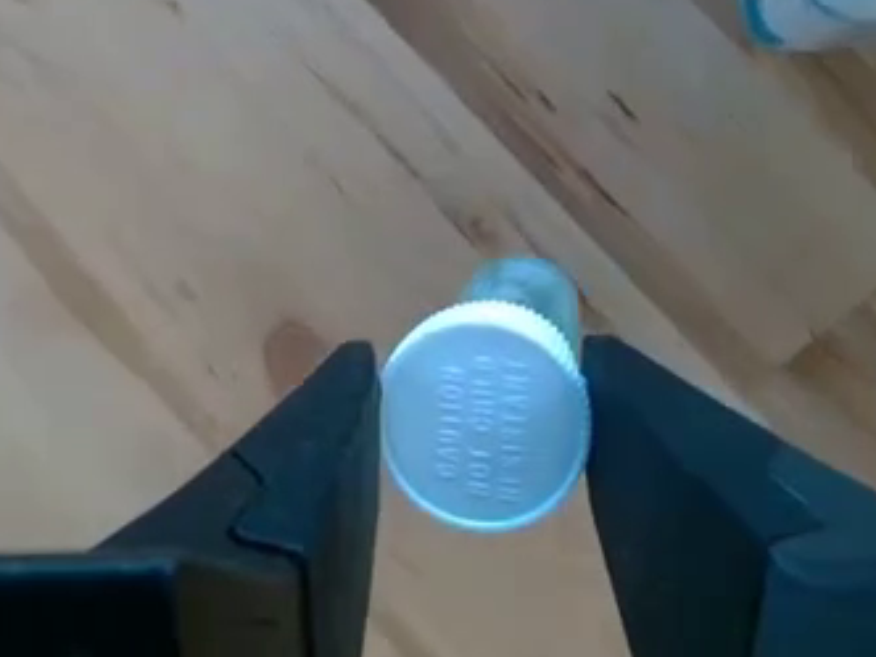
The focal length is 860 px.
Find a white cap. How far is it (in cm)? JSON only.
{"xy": [484, 389], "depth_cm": 10.0}
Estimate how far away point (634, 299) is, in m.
0.17
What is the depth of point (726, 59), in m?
0.16
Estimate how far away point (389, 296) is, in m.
0.18
